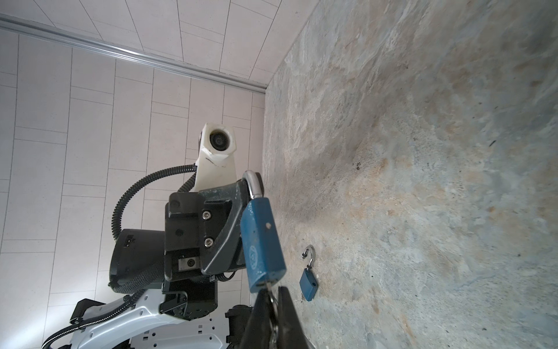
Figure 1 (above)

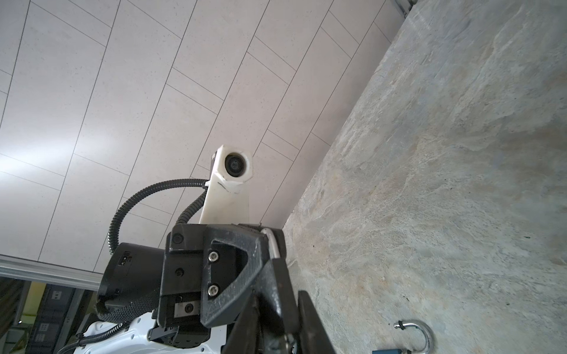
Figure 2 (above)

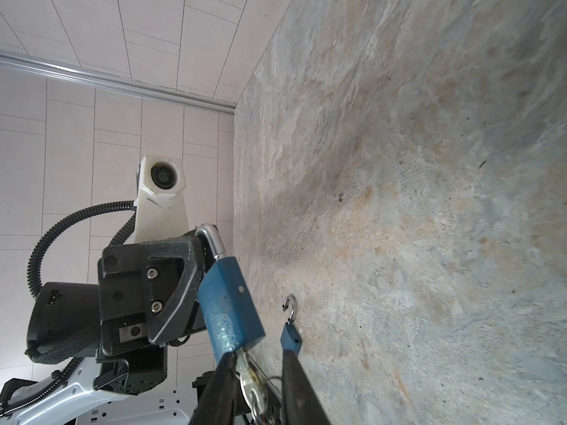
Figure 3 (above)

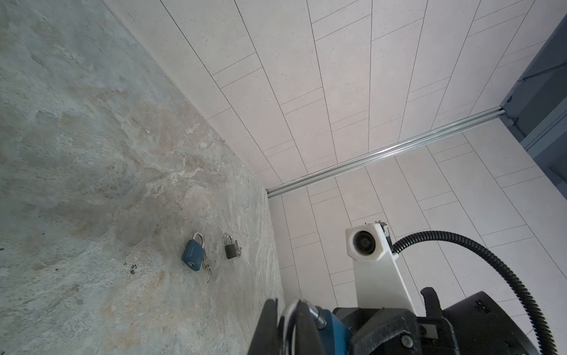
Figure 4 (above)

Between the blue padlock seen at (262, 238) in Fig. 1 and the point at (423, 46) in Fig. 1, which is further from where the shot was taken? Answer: the point at (423, 46) in Fig. 1
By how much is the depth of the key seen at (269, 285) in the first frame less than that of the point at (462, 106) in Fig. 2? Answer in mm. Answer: 220 mm
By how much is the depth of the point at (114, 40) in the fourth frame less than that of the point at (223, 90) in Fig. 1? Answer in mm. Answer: 469 mm
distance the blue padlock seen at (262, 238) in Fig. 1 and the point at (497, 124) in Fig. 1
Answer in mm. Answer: approximately 222 mm
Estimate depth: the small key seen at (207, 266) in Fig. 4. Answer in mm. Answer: approximately 390 mm
